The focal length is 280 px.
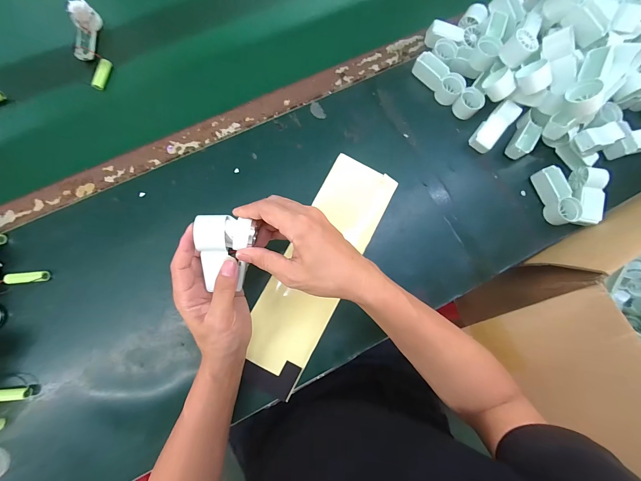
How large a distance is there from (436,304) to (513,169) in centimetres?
27.0

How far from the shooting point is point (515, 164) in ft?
1.54

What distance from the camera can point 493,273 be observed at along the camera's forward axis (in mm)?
430

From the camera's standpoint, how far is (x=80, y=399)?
38.5cm

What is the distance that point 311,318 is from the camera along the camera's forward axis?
0.41 metres

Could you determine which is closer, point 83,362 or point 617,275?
point 83,362

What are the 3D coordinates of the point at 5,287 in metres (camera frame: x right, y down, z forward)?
(-0.463, 0.069, 0.406)

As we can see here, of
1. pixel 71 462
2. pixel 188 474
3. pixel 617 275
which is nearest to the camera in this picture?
pixel 188 474

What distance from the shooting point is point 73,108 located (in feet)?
1.63

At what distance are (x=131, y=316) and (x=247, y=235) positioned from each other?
0.874ft

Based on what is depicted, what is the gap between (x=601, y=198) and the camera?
0.44 m

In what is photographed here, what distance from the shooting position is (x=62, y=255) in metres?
0.42

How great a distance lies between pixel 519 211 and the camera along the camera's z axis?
1.503 ft

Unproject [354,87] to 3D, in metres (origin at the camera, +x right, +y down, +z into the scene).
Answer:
(0.059, -0.268, 0.483)

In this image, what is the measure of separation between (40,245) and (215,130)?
0.32m

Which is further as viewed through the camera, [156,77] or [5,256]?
[156,77]

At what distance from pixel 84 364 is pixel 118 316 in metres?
0.08

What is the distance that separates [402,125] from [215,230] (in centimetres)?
36.3

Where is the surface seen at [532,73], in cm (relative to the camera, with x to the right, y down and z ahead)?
(30.9, -24.4, 40.2)

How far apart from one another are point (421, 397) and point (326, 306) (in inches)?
7.75

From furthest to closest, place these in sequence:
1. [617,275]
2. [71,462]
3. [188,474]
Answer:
1. [617,275]
2. [71,462]
3. [188,474]

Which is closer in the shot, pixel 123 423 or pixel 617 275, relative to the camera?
pixel 123 423

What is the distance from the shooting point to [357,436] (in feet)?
1.16
